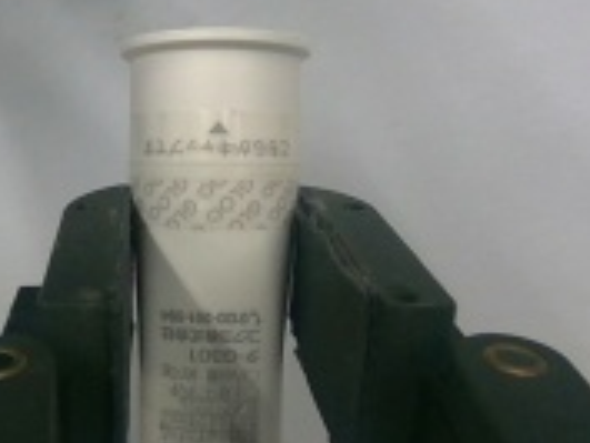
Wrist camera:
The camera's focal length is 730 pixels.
Input: What's the depth to the white tube located at 215,308? I need it in inches.
Output: 3.4 inches, roughly.
Input: Estimate how far from the lens the spot at pixel 68,328 is. I need it in inches.
Output: Roughly 2.7 inches.
Input: What's farther from the viewpoint: the spot at pixel 268,431 or the spot at pixel 5,214?
Output: The spot at pixel 5,214 is deeper.
Input: I'd like the distance from the camera to the spot at pixel 508,94. I need it in inches.
Output: That's 6.3 inches.
Input: Guess how far the spot at pixel 238,428 is from the lens. I need it in inches.
Output: It's roughly 3.4 inches from the lens.
Input: nearer the camera? the spot at pixel 398,18 or the spot at pixel 398,311
Output: The nearer one is the spot at pixel 398,311.
Input: If you measured straight from the white tube located at 215,308 to the spot at pixel 268,431 with a ruler, what would you get? I need it in inches.
Output: Estimated: 0.6 inches.
